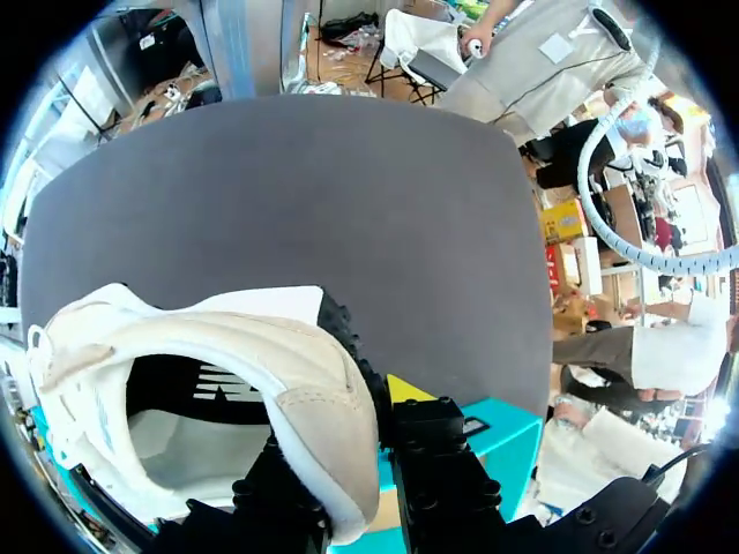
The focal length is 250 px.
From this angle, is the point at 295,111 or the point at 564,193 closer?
the point at 295,111

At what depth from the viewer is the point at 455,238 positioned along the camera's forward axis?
1.394ft

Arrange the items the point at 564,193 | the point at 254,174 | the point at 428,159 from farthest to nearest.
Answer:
the point at 564,193 > the point at 428,159 > the point at 254,174

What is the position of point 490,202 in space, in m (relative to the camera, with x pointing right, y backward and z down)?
(0.265, -0.460, -0.173)

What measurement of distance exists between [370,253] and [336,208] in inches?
3.56

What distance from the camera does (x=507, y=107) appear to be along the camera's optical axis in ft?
1.789

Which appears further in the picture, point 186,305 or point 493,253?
point 493,253

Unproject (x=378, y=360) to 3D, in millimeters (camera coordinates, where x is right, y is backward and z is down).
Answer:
(17, -368, 121)

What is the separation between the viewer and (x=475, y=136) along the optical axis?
1.566 feet

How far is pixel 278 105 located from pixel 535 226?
0.643m

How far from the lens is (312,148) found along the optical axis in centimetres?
37.5

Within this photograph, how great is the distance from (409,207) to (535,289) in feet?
1.165

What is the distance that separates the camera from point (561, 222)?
4.297 feet

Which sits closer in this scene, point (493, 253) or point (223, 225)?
point (223, 225)

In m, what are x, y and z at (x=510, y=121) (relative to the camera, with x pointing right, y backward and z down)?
(0.495, -0.596, -0.556)

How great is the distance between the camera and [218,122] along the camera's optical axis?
333 millimetres

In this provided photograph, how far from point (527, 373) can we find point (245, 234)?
0.631 meters

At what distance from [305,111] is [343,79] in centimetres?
137.3

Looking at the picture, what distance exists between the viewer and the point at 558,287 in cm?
117.9

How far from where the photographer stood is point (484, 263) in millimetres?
437

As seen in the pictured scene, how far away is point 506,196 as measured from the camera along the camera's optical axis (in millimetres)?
477

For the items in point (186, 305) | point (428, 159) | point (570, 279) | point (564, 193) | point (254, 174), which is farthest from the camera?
point (564, 193)

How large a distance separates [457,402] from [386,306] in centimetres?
23.4
